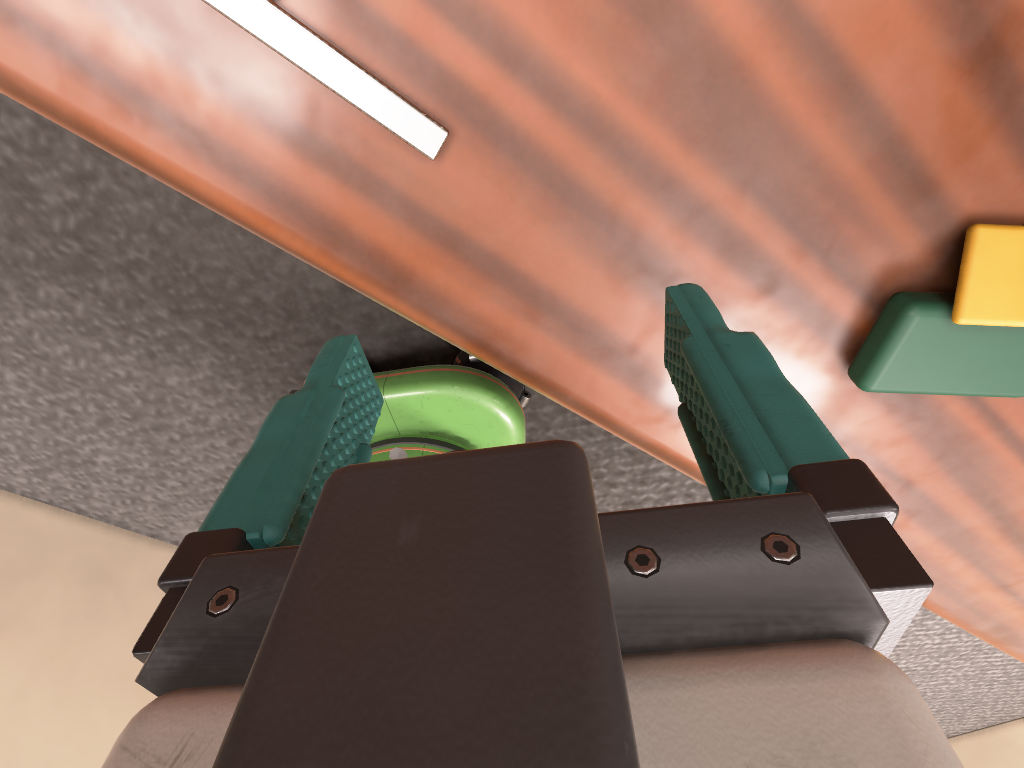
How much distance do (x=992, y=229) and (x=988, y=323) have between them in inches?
2.12

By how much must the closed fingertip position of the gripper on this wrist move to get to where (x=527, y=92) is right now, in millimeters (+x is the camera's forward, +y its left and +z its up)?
(90, -7, 136)

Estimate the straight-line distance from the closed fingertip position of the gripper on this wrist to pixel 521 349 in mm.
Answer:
187

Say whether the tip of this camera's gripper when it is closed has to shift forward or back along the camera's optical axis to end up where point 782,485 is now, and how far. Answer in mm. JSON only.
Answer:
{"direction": "back", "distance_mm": 72}

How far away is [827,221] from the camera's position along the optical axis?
0.943 feet

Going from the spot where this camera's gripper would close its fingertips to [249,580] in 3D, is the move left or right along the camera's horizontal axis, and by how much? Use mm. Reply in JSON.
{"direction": "left", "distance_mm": 40}

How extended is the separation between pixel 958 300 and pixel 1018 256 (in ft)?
0.126

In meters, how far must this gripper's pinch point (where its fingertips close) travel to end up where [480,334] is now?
0.182

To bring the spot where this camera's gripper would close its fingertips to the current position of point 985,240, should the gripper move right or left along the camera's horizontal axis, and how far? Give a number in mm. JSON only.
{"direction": "right", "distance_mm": 271}

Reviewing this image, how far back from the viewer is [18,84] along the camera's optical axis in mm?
249

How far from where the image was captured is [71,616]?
1.504 m

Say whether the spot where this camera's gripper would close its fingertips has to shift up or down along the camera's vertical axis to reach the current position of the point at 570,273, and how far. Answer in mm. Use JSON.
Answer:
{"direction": "up", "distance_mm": 58}

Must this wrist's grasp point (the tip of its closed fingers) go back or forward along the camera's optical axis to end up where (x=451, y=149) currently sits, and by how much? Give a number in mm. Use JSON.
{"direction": "forward", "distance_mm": 107}

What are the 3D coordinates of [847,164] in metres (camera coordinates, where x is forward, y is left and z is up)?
(0.268, -0.183, 0.120)

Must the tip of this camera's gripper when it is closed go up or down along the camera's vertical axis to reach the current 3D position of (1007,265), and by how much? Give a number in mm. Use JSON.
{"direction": "up", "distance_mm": 57}

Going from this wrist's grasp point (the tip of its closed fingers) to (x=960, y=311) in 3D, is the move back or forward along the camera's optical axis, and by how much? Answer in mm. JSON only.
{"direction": "forward", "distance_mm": 131}

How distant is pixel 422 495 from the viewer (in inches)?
2.08

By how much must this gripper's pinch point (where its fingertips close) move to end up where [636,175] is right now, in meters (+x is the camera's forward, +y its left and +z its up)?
(0.115, -0.069, 0.104)

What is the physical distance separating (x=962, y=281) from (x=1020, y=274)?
0.031m

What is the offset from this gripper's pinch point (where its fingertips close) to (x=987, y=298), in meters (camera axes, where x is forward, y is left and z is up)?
(0.129, -0.277, 0.038)
